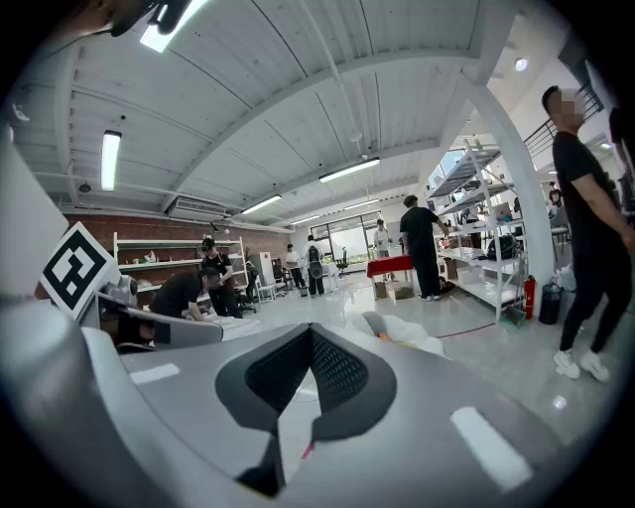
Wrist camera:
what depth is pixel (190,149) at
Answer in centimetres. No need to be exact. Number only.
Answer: 155
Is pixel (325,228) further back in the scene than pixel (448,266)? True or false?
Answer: True
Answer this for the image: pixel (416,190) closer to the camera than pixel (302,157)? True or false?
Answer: False
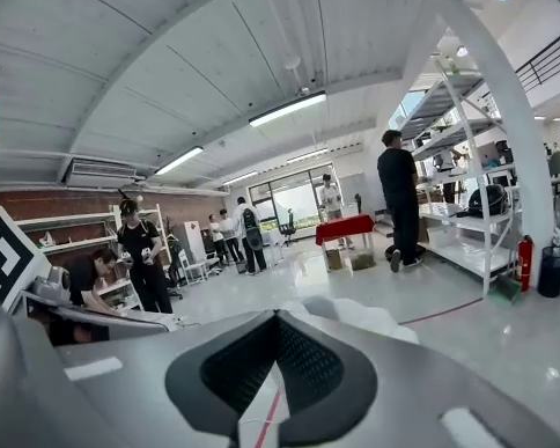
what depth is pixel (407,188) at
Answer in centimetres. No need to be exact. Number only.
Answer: 178
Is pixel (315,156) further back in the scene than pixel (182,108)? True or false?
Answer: True
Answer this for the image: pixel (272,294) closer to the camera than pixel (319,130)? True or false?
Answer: True
